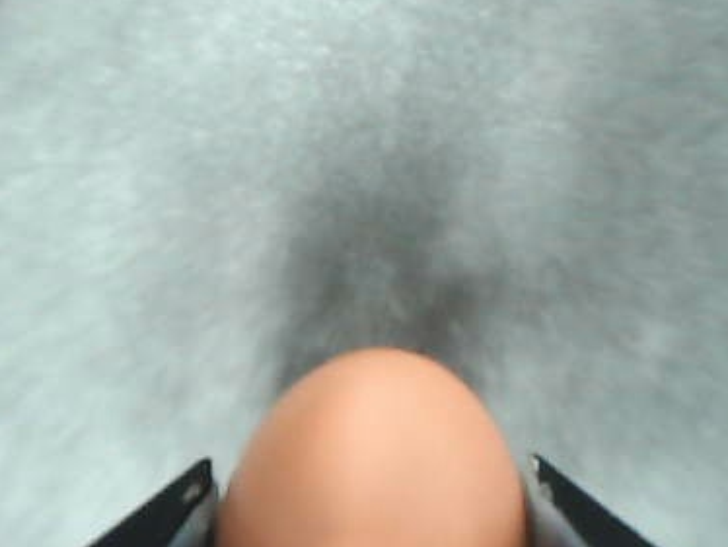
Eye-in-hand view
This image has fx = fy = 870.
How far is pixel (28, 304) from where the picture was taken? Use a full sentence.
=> Pixel (28, 304) appears at a camera distance of 6.0 inches.
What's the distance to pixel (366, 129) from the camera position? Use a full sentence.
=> Along the camera's viewing axis, pixel (366, 129) is 5.8 inches out.
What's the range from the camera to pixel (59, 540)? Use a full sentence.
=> The camera sees pixel (59, 540) at a depth of 6.1 inches.
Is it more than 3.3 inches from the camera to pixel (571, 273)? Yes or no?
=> yes
